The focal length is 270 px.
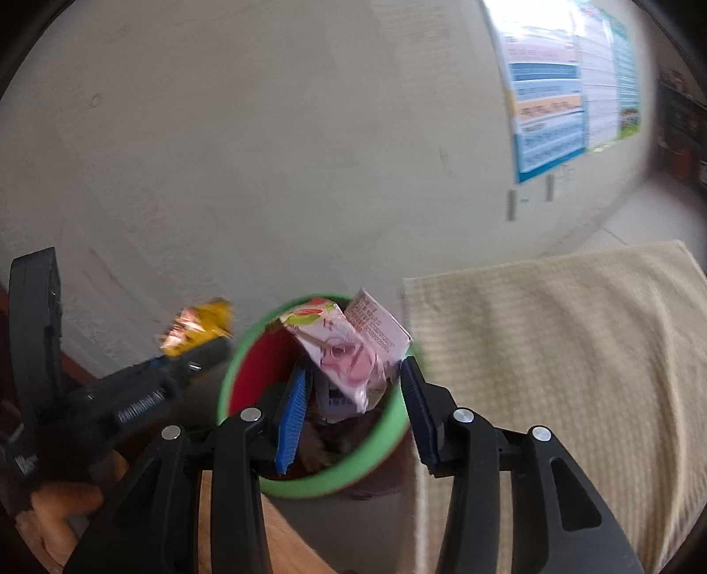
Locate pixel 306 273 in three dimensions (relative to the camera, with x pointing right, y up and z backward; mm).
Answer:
(-82, 42, -468)

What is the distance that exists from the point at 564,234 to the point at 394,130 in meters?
0.74

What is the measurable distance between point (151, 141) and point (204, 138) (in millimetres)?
80

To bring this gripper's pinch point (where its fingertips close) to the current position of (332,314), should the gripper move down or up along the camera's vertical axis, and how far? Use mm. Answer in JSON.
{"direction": "up", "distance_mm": 29}

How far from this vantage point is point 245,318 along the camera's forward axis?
1.564 ft

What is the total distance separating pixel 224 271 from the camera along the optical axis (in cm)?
40.7

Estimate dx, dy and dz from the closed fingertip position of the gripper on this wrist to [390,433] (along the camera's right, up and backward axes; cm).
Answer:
(3.0, -7.7, -7.7)

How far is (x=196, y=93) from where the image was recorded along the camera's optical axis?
0.23m

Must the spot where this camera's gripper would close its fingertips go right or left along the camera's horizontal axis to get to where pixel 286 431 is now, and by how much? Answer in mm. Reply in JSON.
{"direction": "left", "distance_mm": 21}

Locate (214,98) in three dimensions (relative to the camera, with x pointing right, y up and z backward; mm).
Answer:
(-180, 256, -243)

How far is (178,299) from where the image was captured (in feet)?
1.31

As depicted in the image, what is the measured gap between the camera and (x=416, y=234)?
19.74 inches

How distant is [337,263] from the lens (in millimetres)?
479

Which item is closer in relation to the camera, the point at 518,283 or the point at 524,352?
the point at 524,352

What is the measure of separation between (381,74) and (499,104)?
26.1cm

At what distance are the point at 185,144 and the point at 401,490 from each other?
1.542 ft

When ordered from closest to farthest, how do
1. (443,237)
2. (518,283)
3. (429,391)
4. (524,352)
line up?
1. (429,391)
2. (524,352)
3. (518,283)
4. (443,237)

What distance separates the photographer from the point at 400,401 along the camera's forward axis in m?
0.22

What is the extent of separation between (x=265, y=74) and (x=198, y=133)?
4.60 inches

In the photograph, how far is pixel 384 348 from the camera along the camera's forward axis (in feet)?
0.39

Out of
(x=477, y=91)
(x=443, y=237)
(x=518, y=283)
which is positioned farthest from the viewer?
(x=443, y=237)

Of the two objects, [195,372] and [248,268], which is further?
[248,268]

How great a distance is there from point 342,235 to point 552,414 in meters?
0.39

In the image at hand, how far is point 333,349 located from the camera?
0.11m

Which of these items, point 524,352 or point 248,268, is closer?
point 524,352

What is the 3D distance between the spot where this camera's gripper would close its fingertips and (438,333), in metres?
0.18

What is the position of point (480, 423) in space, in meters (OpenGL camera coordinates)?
(0.038, -0.037, -0.068)
